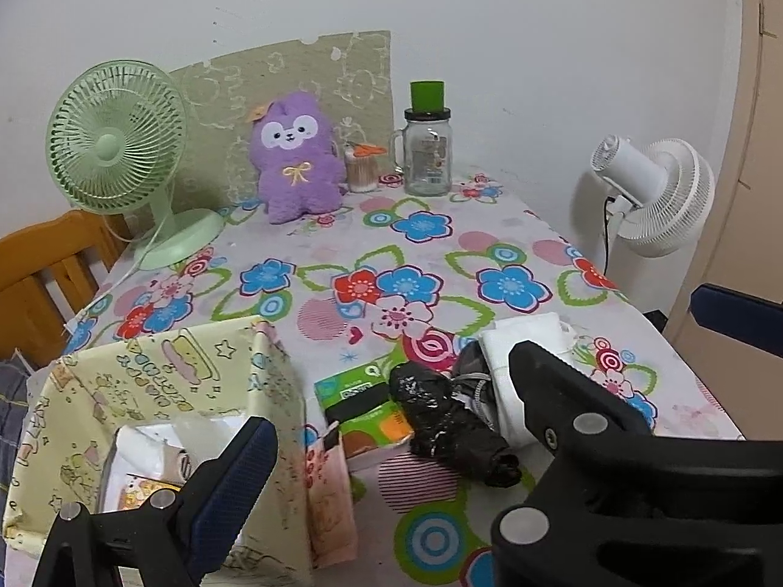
- Assuming they are the same real size, which would fill more of this camera's frame, the purple plush toy or the green packet seen at (384,425)?
[A] the purple plush toy [B] the green packet
- B
- If the robot exchanged the positions of the purple plush toy and the black plastic-wrapped roll, would the black plastic-wrapped roll appear on the left or right of the purple plush toy?
[A] right [B] left
- B
- If this photo were placed immediately to the right of another photo, would the yellow paper-lined box seen at (225,368) be closer to the join than to this photo's outer edge?
[A] no [B] yes
- B
- A point one quarter of the way from the black plastic-wrapped roll toward the purple plush toy lies on which side of the black plastic-wrapped roll, left or right?
[A] left [B] right
- A
- If this image were a map with north pointing down, which of the green packet seen at (384,425) or the purple plush toy would lie further north?
[A] the purple plush toy [B] the green packet
- B
- With y growing downward, would a filter keeping objects whose y is smaller than the y of the purple plush toy keep the black plastic-wrapped roll?
[A] yes [B] no
- B
